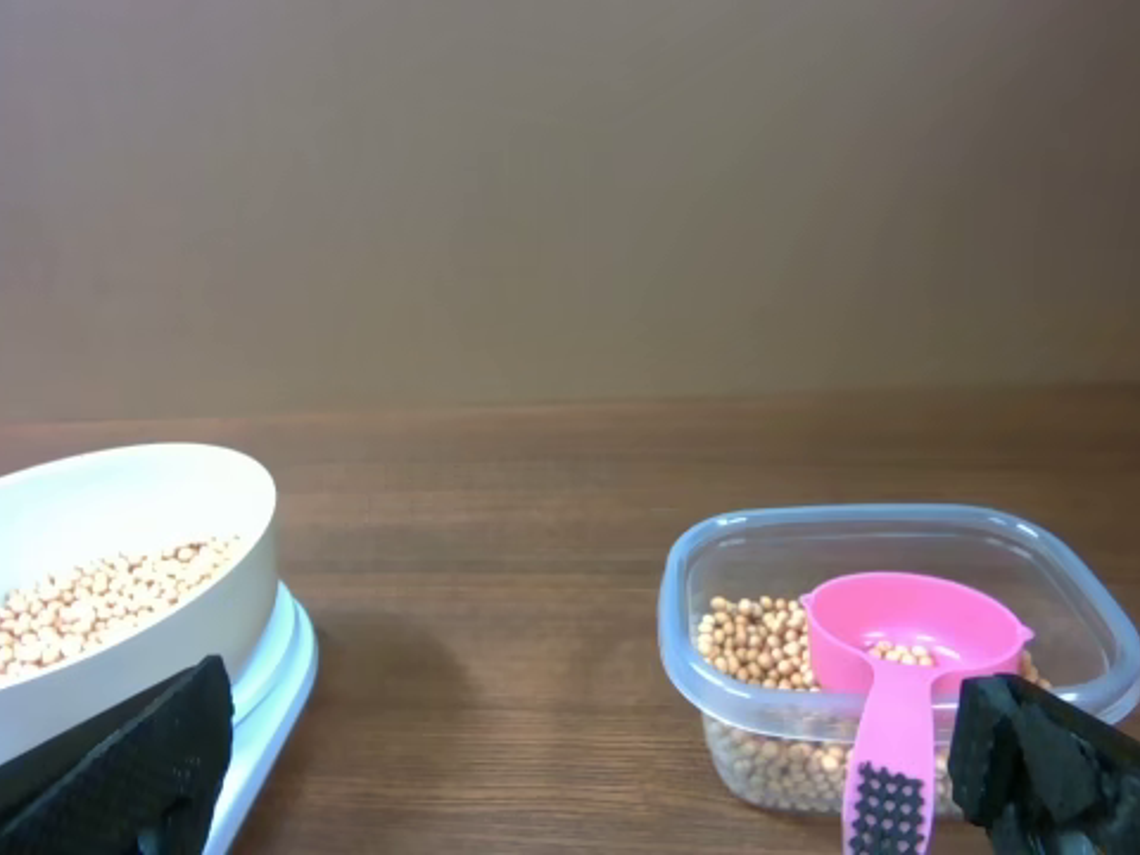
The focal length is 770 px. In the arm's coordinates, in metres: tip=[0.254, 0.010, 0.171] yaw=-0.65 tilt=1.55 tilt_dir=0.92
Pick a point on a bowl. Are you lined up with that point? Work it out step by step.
Bowl: pixel (146, 497)
Where the gripper would land if lowered vertically: below the picture
Error right in the picture ≈ -0.231 m
Error up in the picture ≈ 0.246 m
Picture right, in the arm's axes = (cos(yaw), sin(yaw)) = (cos(-0.65), sin(-0.65)) = (0.796, -0.605)
Picture up, in the arm's axes = (-sin(yaw), cos(yaw)) = (0.605, 0.796)
Move = error right × picture right + error up × picture up = -0.231 × (0.796, -0.605) + 0.246 × (0.605, 0.796) = (-0.035, 0.336) m
Target = tip + move = (0.254, 0.010) + (-0.035, 0.336) = (0.219, 0.346) m
Distance to move = √((-0.035)² + 0.336²) = 0.338 m
Lined up (within 0.02 m)? 0.338 ≥ 0.02, so no
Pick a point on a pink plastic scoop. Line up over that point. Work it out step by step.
Pink plastic scoop: pixel (875, 609)
Where the gripper would land if lowered vertically: below the picture
Error right in the picture ≈ 0.098 m
Error up in the picture ≈ 0.176 m
Picture right, in the arm's axes = (cos(yaw), sin(yaw)) = (cos(-0.65), sin(-0.65)) = (0.796, -0.605)
Picture up, in the arm's axes = (-sin(yaw), cos(yaw)) = (0.605, 0.796)
Move = error right × picture right + error up × picture up = 0.098 × (0.796, -0.605) + 0.176 × (0.605, 0.796) = (0.184, 0.081) m
Target = tip + move = (0.254, 0.010) + (0.184, 0.081) = (0.438, 0.091) m
Distance to move = √(0.184² + 0.081²) = 0.201 m
Lined up already (within 0.02 m)? 0.201 ≥ 0.02, so no
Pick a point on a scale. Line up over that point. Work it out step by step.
Scale: pixel (271, 689)
Where the gripper would land if lowered vertically: below the picture
Error right in the picture ≈ -0.152 m
Error up in the picture ≈ 0.171 m
Picture right, in the arm's axes = (cos(yaw), sin(yaw)) = (cos(-0.65), sin(-0.65)) = (0.796, -0.605)
Picture up, in the arm's axes = (-sin(yaw), cos(yaw)) = (0.605, 0.796)
Move = error right × picture right + error up × picture up = -0.152 × (0.796, -0.605) + 0.171 × (0.605, 0.796) = (-0.018, 0.228) m
Target = tip + move = (0.254, 0.010) + (-0.018, 0.228) = (0.236, 0.238) m
Distance to move = √((-0.018)² + 0.228²) = 0.229 m
Lined up already (within 0.02 m)? 0.229 ≥ 0.02, so no
